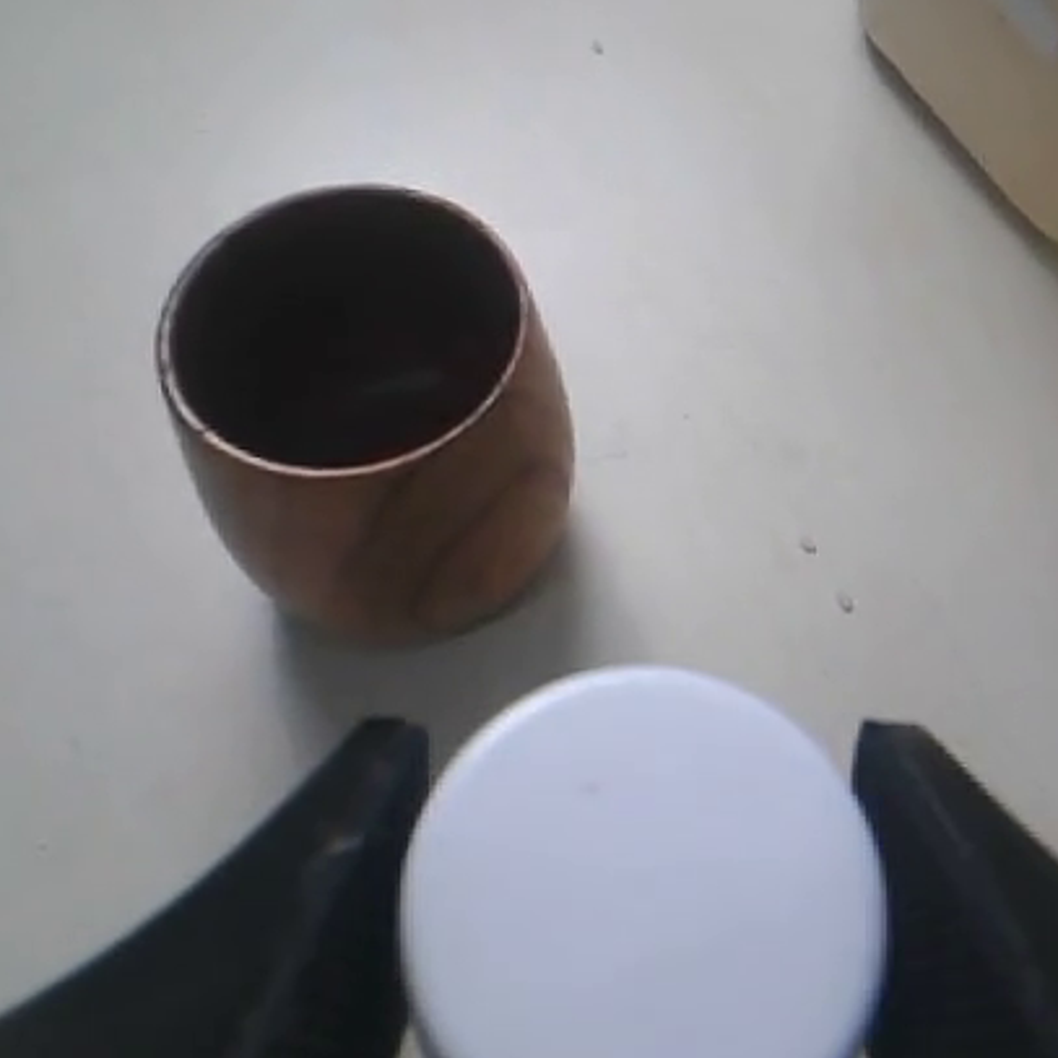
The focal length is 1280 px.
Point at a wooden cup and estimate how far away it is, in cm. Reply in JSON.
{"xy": [362, 383], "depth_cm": 27.3}
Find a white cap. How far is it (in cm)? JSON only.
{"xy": [645, 900], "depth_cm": 9.2}
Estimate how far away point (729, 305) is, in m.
0.332
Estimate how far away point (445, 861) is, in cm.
9.3
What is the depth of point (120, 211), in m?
0.350
